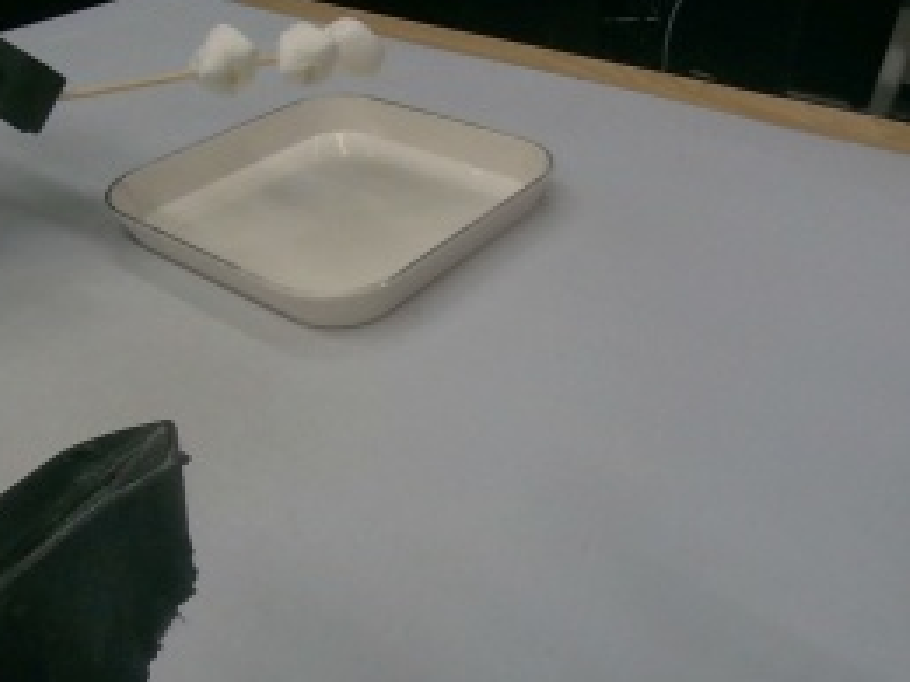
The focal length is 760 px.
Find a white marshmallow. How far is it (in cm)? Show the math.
Position in the image: (225, 64)
Edge pixels: (203, 83), (247, 39)
Span in the image = sqrt((247 - 203)^2 + (83 - 39)^2) = 62 px
Actual span: about 2.4 cm
Distance from the camera = focal length * actual span / span in the image = 760 * 2.4 / 62 = 29.4 cm
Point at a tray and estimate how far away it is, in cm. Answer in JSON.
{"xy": [323, 208], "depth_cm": 33.6}
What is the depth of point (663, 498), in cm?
21.1
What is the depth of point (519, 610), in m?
0.186
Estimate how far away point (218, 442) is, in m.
0.230
